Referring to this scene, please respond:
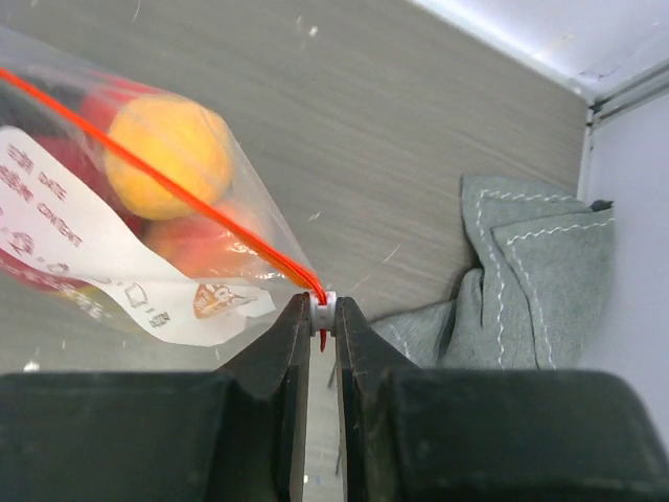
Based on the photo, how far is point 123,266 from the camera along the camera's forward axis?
0.541 feet

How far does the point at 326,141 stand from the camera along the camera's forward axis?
43.6 cm

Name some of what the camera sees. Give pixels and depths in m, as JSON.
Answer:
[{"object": "grey folded cloth", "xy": [523, 263], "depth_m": 0.479}, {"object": "orange ball", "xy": [168, 156], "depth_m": 0.170}]

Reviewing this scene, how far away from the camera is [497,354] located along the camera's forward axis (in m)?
0.418

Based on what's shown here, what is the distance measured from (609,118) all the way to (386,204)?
1.357 feet

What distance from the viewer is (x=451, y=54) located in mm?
512

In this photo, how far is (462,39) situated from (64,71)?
0.452 metres

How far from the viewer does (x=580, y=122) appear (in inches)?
22.37

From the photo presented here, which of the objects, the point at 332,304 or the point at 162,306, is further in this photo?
the point at 162,306

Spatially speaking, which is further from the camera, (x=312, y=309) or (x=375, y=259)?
(x=375, y=259)

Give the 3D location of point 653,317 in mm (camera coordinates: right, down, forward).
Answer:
(372, 71, 465)

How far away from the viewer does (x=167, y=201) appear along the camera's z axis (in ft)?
0.559

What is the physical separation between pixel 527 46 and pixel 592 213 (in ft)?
0.804

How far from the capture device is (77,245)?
16.5 cm

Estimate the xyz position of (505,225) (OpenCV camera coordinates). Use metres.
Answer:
(0.210, -0.036, 0.488)

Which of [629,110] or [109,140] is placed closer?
[109,140]

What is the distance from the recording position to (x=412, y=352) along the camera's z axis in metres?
0.405

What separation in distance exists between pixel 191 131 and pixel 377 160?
301mm
